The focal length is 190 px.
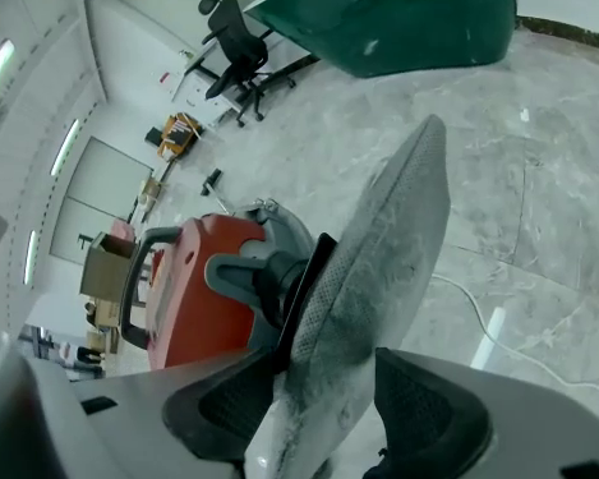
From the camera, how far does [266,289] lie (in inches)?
5.38

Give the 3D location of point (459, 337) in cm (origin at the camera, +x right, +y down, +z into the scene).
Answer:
(33.9, 20.6, 30.0)

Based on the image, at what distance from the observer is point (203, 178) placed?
1.90 m

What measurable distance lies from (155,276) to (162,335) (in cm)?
16.5

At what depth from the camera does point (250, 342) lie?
0.500 feet

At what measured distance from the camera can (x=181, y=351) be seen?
0.408 feet

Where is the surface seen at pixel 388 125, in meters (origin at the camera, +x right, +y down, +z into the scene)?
(0.324, -0.436, 0.634)

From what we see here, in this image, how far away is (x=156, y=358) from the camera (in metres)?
0.13

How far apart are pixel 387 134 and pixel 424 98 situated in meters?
0.23

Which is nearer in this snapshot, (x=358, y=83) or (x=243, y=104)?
(x=358, y=83)

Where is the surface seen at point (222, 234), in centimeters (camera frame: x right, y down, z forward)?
(-7.0, -0.5, 17.4)

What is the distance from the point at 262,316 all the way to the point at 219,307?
37 mm

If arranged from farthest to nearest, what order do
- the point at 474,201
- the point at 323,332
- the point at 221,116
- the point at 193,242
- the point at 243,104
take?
the point at 221,116 → the point at 243,104 → the point at 474,201 → the point at 193,242 → the point at 323,332

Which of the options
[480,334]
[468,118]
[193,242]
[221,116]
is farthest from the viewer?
[221,116]

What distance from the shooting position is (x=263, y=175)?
3.473 feet

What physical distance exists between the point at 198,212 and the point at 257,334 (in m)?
1.68

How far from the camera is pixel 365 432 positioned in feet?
1.09

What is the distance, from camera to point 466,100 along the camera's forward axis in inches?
18.07

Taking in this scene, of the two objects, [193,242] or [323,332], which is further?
[193,242]

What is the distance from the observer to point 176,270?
0.16m

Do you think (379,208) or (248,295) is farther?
(248,295)

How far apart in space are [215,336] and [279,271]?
75 mm

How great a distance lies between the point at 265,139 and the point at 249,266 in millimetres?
1332
